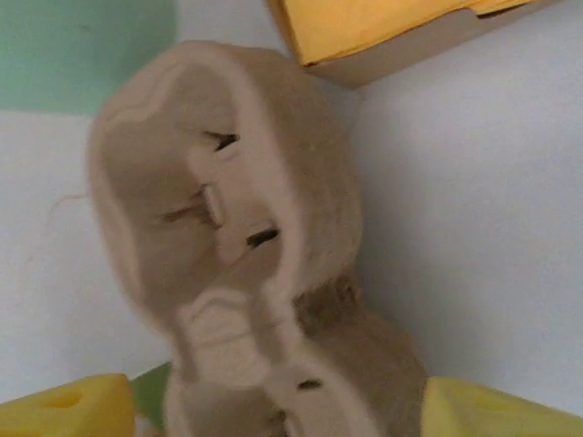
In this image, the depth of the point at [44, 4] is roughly 210 millimeters.
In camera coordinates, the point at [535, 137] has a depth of 211 millimeters.
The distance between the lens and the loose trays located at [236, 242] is 234 millimeters.
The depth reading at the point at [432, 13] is 185 millimeters.
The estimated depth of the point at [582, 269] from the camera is 209 millimeters.
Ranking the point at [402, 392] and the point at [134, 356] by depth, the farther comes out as the point at [134, 356].
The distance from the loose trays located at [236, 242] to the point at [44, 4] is 129 millimeters.
